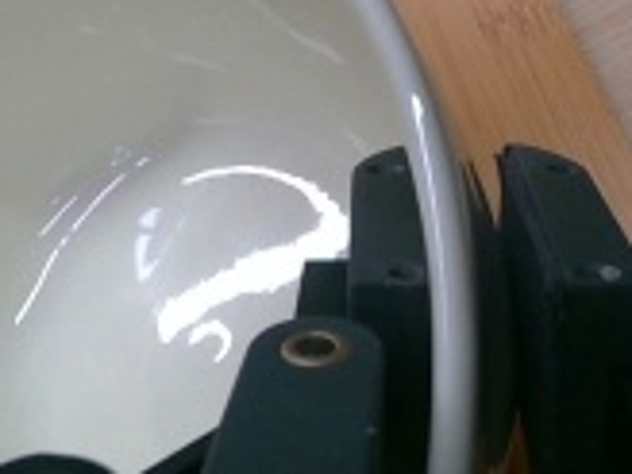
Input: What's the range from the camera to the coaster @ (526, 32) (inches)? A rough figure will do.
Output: roughly 6 in
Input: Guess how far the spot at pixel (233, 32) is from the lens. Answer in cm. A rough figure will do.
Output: roughly 16 cm
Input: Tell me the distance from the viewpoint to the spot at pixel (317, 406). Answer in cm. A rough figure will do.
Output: roughly 7 cm
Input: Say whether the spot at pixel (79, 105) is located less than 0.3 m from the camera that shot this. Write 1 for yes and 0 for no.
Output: 1
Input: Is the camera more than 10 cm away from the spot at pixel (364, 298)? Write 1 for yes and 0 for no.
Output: 0
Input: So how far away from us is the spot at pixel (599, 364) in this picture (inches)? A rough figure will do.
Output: roughly 3 in
